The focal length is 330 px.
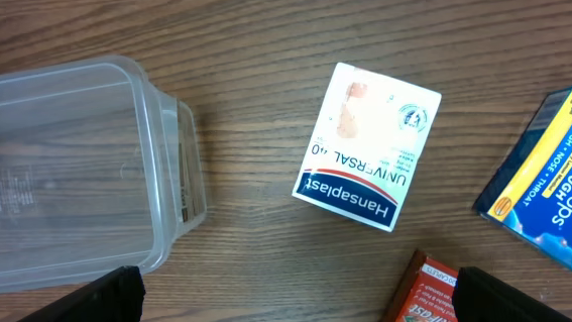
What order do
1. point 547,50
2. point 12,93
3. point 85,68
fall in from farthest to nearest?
point 547,50 > point 12,93 > point 85,68

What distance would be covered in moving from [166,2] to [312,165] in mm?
200

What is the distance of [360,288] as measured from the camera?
0.907 feet

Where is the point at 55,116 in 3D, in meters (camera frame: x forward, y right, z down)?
(0.310, -0.215, -0.042)

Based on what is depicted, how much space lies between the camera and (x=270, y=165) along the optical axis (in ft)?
0.938

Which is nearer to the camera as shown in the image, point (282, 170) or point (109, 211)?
point (282, 170)

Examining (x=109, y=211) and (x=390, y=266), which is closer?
(x=390, y=266)

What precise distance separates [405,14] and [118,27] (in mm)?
255

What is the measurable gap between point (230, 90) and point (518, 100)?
0.239m

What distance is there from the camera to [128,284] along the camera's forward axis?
3.55 inches

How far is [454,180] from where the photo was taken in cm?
26.5

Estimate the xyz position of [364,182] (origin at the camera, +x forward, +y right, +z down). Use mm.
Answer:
(240, 58, 16)

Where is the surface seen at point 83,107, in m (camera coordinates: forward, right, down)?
(0.286, -0.175, -0.046)

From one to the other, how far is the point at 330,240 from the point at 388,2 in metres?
0.206

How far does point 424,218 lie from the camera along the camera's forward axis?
26.9cm

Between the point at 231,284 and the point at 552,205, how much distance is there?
0.260m

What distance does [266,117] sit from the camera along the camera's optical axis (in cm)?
28.6

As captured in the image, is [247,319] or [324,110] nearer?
[324,110]

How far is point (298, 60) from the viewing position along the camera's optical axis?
0.282 meters

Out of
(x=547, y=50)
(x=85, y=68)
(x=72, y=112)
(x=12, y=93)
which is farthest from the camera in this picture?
(x=72, y=112)

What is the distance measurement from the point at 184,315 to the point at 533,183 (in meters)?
0.307

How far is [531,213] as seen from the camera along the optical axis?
231 mm

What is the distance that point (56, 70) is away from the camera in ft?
0.664
